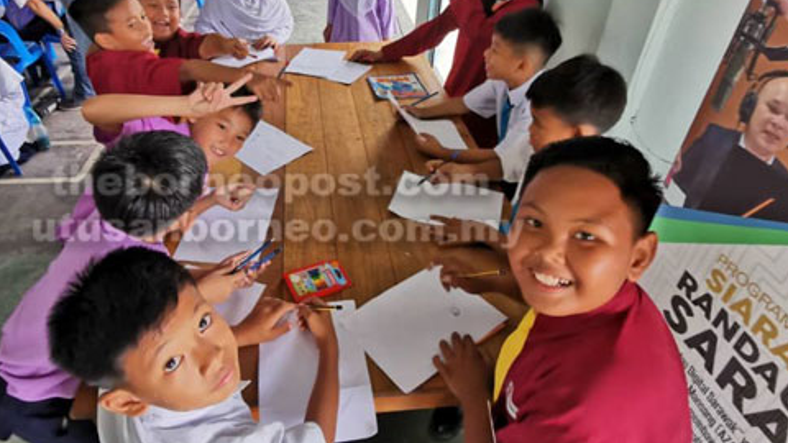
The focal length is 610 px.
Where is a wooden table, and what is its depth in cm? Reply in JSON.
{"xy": [348, 158], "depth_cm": 176.6}
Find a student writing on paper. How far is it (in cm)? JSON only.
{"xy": [109, 230], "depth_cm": 127.1}
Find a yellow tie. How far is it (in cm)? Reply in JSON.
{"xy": [511, 351], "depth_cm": 118.6}
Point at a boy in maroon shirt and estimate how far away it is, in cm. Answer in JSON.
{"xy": [138, 54], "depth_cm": 160.1}
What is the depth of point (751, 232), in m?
1.066
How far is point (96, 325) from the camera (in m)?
0.965
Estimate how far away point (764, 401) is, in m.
1.050
